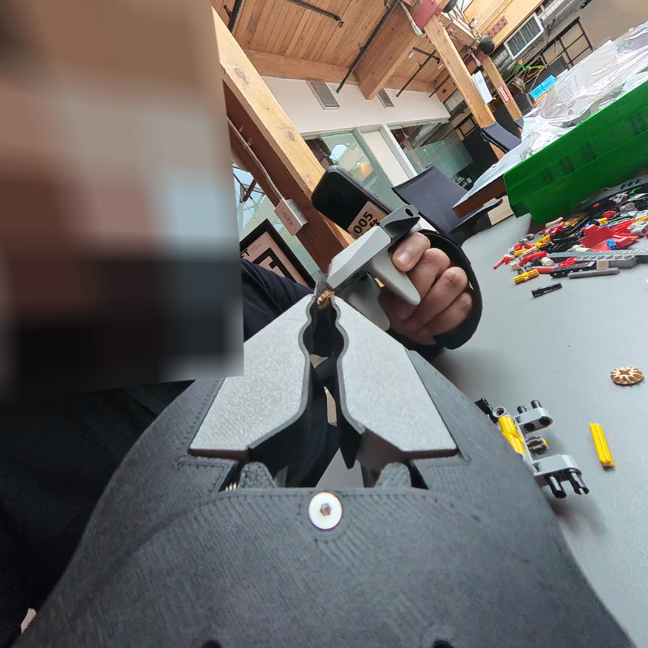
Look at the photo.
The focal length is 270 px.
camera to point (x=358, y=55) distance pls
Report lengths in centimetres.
405.6 centimetres

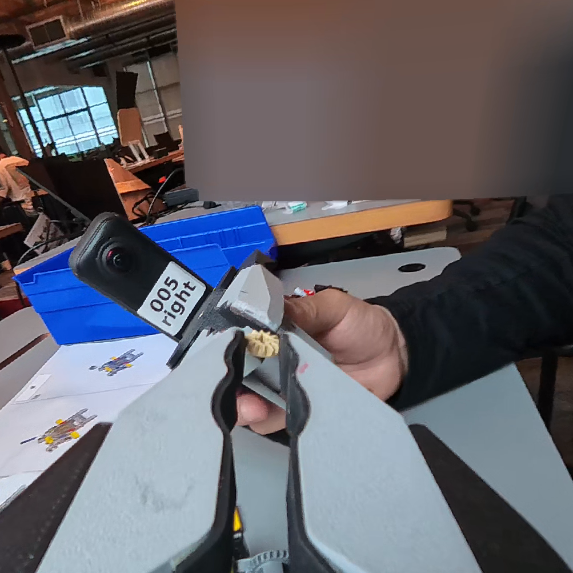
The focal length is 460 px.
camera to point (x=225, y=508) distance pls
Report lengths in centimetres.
7.0 centimetres

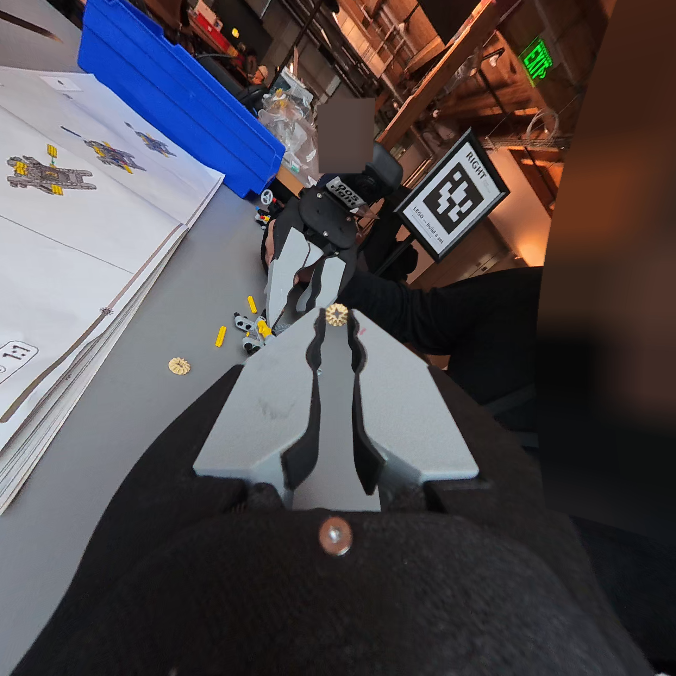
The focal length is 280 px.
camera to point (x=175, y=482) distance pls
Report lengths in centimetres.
6.2 centimetres

